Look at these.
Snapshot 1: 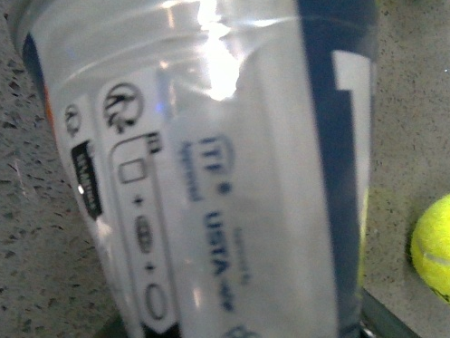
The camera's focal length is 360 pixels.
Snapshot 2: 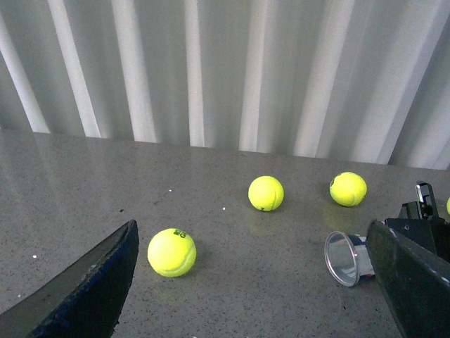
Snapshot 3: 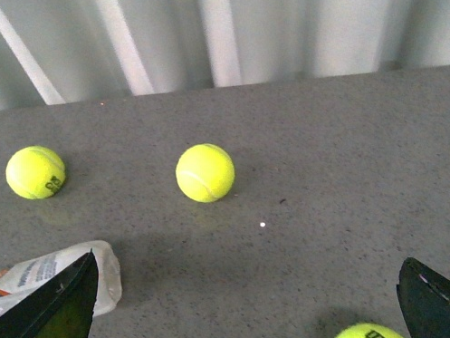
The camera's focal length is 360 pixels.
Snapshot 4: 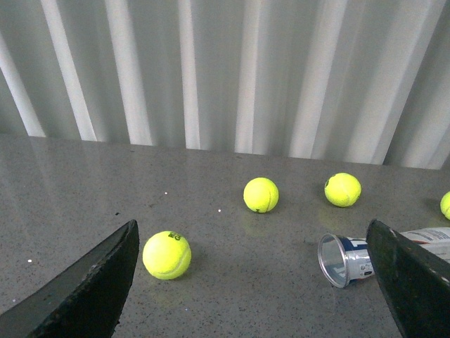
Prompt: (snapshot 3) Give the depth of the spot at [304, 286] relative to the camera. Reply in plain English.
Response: The camera is 354 millimetres from the spot at [304, 286].

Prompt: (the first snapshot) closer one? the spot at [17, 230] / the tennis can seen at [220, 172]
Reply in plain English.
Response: The nearer one is the tennis can seen at [220, 172].

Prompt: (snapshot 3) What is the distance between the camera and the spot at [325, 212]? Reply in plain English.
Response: It's about 406 millimetres away.

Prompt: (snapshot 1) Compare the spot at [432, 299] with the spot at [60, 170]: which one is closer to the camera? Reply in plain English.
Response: It's the spot at [60, 170].

